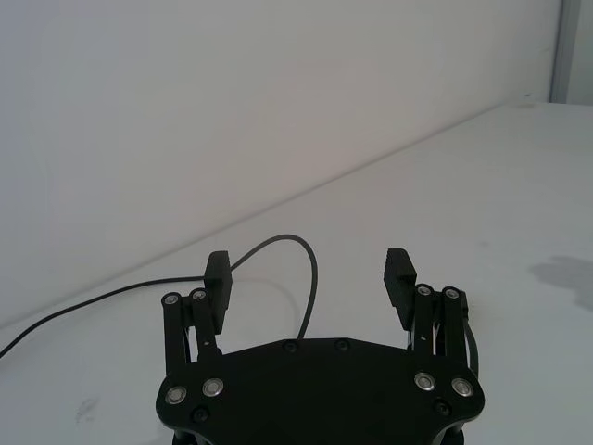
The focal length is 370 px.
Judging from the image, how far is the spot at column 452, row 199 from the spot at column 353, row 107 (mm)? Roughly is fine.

205 millimetres

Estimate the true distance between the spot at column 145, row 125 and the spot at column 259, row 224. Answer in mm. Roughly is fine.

192 millimetres

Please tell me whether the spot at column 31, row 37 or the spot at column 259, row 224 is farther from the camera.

The spot at column 259, row 224

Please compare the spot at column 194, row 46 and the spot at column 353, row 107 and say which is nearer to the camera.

The spot at column 194, row 46

